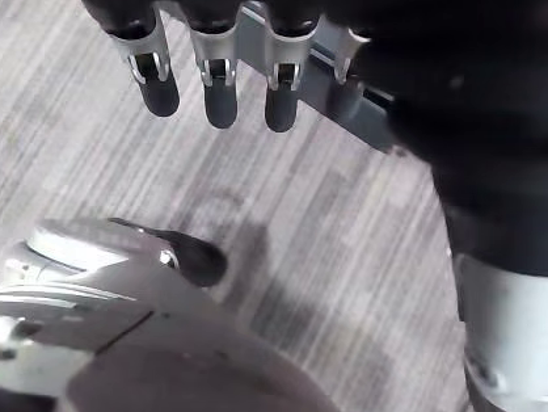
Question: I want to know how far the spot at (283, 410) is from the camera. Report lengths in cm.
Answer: 14.0 centimeters

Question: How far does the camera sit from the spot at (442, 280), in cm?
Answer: 63.8 centimeters

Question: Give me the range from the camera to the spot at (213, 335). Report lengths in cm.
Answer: 19.1 centimeters

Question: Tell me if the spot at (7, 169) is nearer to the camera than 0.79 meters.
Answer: Yes

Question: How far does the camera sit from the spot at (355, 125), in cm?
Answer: 61.3 centimeters

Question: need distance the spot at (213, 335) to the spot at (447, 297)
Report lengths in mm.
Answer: 546 millimeters

